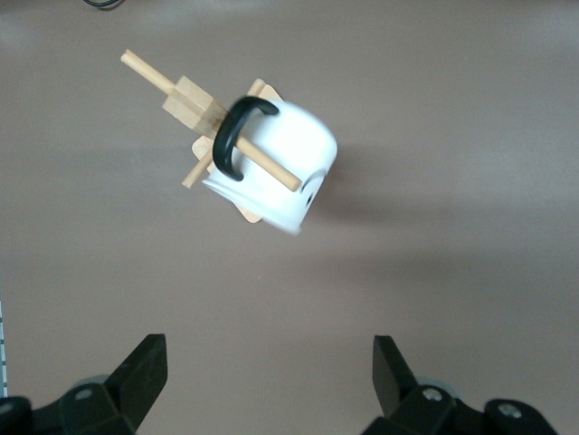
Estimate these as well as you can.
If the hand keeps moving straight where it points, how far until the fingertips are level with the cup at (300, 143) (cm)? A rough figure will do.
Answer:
Approximately 12 centimetres.
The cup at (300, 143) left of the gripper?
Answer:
No.
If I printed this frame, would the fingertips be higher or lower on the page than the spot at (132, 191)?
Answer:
Lower.
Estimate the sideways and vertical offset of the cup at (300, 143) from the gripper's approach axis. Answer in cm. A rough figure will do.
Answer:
Right by 2 centimetres; up by 11 centimetres.
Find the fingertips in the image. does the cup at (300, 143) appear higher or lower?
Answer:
Higher.
